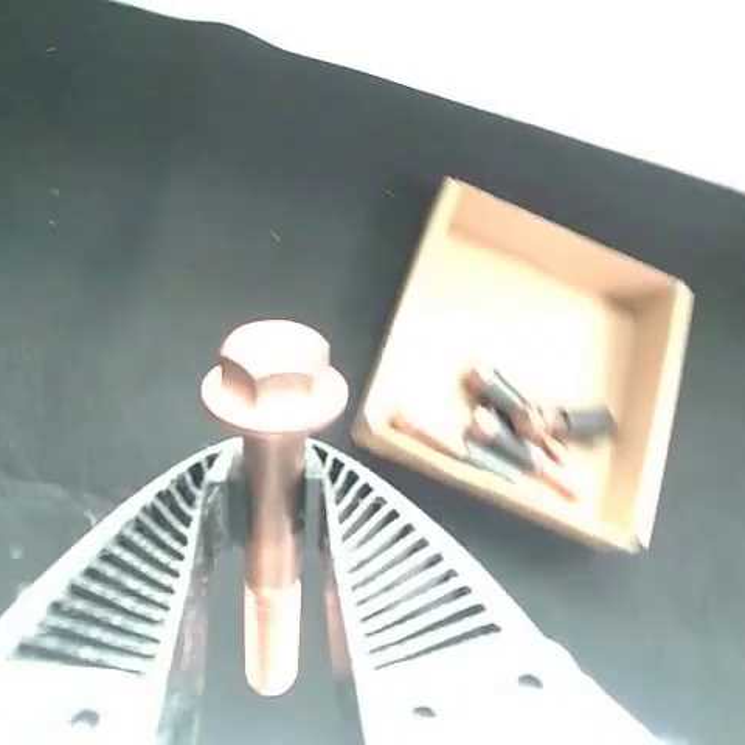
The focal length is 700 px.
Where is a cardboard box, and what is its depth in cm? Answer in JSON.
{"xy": [584, 325], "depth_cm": 45.2}
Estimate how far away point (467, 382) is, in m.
0.42
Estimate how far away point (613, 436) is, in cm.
42.2
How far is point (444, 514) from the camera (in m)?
0.39
